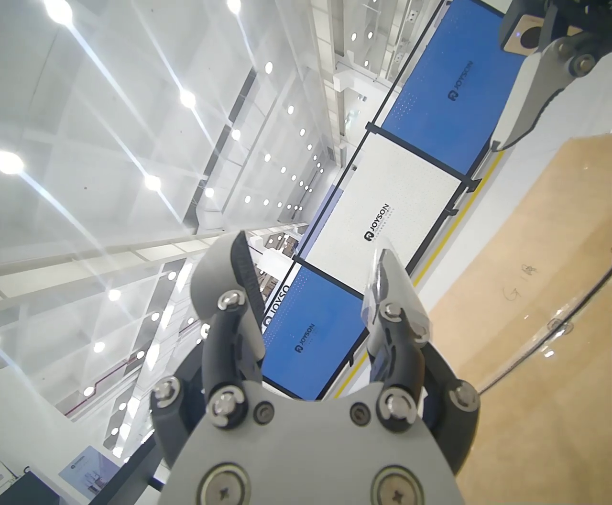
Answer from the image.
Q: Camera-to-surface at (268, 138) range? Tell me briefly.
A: About 11.67 metres.
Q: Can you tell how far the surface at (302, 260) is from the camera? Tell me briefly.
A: Maybe 2.36 metres.
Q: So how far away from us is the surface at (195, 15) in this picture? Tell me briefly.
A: The camera is 5.86 metres from the surface at (195, 15).
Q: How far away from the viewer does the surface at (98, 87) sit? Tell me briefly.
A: Approximately 5.18 metres.
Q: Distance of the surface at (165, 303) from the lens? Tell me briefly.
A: 11.00 metres or so.
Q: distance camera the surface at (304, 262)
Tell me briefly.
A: About 2.36 metres.
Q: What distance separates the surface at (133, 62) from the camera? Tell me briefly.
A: 5.46 metres from the camera.
